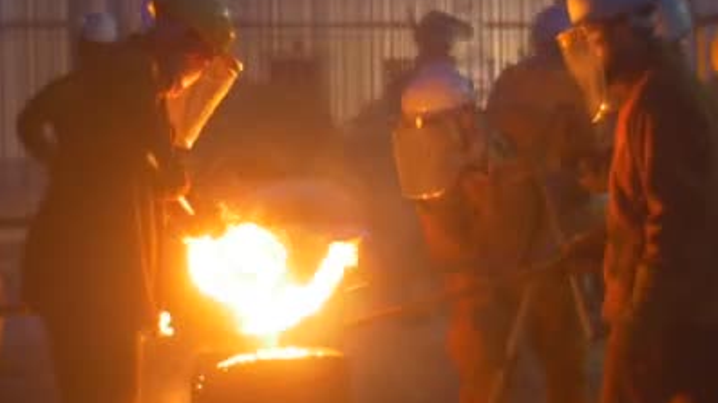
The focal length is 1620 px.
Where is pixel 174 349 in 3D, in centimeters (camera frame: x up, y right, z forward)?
(-67, -84, 738)

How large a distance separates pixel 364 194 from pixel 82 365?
8.77 meters

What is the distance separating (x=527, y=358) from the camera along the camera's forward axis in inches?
440

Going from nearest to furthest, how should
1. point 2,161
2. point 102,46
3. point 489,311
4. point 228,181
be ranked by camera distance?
point 102,46
point 489,311
point 228,181
point 2,161

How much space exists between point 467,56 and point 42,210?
51.3 feet

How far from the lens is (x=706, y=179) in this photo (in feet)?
16.8

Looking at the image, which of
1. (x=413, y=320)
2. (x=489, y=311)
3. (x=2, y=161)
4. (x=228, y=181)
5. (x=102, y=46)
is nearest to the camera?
(x=102, y=46)

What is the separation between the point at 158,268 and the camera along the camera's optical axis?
566cm

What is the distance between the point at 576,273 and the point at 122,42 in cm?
205

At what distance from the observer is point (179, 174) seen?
548 cm

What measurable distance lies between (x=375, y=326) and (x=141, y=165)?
27.4 ft

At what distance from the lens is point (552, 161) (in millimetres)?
7096

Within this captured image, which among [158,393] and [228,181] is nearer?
[158,393]

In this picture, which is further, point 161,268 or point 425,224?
point 425,224

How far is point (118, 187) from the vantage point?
5.30 metres

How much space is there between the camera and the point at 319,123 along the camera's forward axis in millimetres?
16665

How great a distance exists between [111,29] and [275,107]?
8826mm

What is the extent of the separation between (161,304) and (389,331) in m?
7.51

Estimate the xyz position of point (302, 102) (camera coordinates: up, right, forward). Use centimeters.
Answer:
(104, -59, 1706)

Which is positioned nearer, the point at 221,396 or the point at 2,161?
the point at 221,396

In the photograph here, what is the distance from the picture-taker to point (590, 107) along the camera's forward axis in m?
6.08

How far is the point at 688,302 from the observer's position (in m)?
5.09

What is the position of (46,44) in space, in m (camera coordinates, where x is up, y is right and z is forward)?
(2.04, -4.06, 21.16)
